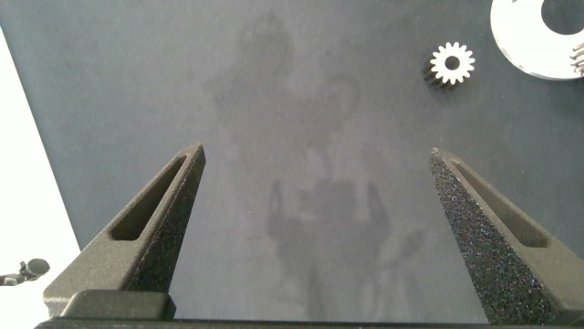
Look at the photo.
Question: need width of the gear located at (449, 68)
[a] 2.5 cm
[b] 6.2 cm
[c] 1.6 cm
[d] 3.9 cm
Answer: [d] 3.9 cm

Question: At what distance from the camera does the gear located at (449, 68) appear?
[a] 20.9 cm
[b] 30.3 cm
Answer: [b] 30.3 cm

